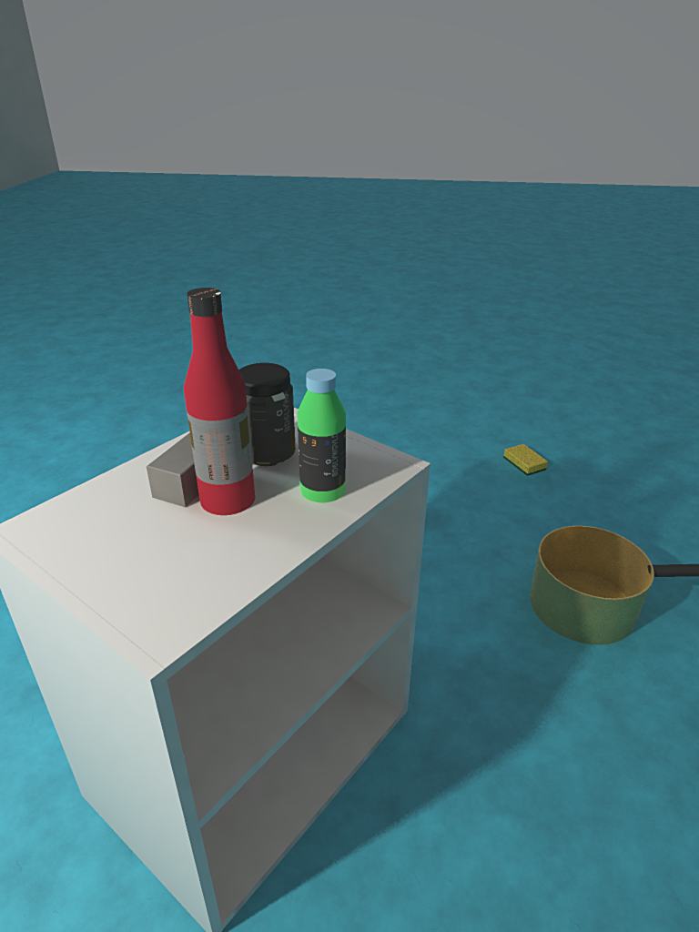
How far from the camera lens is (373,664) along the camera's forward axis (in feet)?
3.317

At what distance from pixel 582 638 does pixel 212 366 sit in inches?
34.23

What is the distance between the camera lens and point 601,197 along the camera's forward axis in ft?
15.016

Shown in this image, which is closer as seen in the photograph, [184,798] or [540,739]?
[184,798]

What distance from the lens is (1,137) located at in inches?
179.78

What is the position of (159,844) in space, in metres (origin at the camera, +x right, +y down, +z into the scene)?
(-0.216, 0.430, 0.731)

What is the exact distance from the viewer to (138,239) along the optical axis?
11.443 feet

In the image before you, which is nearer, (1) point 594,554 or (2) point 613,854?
(2) point 613,854

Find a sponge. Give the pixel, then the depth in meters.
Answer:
[525, 460], 1.612 meters

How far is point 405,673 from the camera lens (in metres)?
0.967

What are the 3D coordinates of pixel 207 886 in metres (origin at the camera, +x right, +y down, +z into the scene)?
(-0.156, 0.459, 0.703)

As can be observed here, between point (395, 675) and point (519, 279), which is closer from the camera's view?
point (395, 675)

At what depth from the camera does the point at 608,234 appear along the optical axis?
3685 millimetres

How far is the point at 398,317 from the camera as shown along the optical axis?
2.530 meters

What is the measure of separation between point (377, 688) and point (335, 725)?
89 mm

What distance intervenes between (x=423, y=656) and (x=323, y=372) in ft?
2.154

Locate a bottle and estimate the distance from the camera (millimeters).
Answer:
(321, 439), 660 millimeters

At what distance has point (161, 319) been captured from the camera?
2.481 metres

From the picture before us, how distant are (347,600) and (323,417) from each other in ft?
1.133
